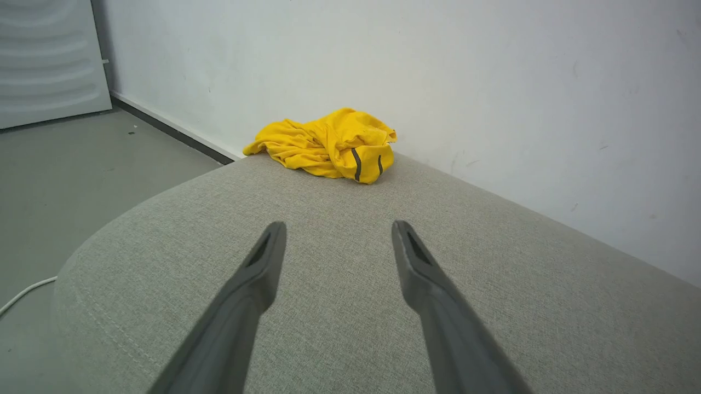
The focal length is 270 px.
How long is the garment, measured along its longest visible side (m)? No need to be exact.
0.21 metres

